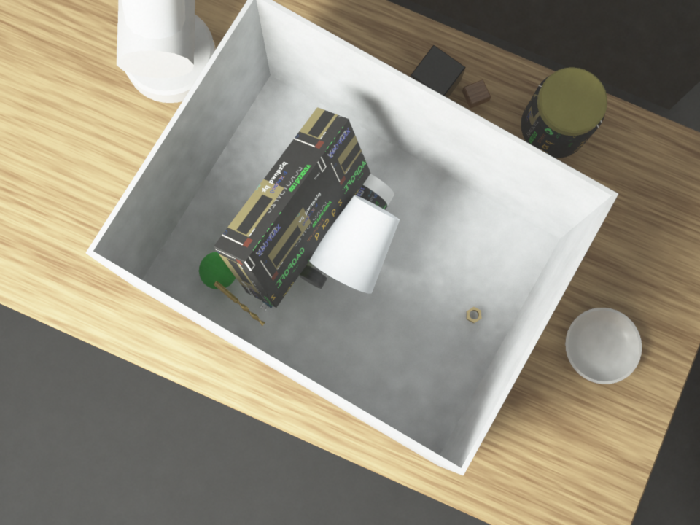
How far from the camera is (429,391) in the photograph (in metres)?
1.105

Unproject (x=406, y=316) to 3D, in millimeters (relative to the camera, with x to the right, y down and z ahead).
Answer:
(64, 61, 1118)

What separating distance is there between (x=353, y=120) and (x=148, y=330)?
339 millimetres

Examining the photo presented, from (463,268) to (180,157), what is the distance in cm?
34.8

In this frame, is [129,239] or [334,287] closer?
[129,239]

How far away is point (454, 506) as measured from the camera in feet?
3.568

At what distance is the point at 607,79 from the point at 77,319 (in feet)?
4.054

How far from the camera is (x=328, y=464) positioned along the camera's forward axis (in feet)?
5.995

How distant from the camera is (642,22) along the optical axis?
167.9cm

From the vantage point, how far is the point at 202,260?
1095 millimetres

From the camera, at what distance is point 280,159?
0.976 m

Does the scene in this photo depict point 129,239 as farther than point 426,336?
No

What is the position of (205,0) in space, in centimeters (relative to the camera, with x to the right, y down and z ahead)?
(-17.4, -31.6, 118.1)

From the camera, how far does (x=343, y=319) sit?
111.7 cm

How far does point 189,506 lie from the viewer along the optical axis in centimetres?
181.1

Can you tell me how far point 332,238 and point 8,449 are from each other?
3.566 ft

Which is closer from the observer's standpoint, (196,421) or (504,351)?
(504,351)
